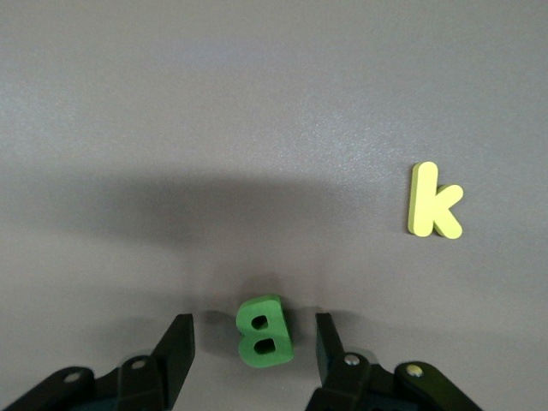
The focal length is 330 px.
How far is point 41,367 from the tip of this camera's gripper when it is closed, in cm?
10.8

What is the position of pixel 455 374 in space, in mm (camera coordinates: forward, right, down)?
(159, 87, 81)

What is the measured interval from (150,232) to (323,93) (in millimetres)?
104

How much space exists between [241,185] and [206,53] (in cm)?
6.2

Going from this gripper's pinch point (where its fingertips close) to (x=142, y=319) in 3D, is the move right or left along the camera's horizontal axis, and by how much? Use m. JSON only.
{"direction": "left", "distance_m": 0.054}

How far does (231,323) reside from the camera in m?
0.160

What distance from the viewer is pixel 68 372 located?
4.09 inches

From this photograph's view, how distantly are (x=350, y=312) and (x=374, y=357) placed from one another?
25 mm

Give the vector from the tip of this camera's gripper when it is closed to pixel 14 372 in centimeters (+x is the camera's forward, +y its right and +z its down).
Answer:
(0.1, -12.0, 2.3)

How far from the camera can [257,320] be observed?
15.7cm

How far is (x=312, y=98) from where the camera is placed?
0.151 m

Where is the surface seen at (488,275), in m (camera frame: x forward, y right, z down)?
(0.155, 0.100, 0.032)

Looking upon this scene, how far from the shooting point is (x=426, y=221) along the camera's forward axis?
14.6cm

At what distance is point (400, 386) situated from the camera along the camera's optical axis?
0.332 ft

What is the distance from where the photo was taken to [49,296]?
16.1 cm

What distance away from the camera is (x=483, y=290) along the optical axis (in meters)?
0.156

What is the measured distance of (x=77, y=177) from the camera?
0.156m

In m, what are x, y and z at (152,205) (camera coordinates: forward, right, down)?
(0.156, -0.058, -0.001)

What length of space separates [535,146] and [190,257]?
0.550 ft

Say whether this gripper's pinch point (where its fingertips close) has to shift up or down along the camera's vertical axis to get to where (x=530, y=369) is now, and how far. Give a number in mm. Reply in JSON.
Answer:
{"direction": "down", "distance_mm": 18}

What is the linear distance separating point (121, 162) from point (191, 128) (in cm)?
3.7

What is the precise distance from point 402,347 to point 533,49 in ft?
0.487
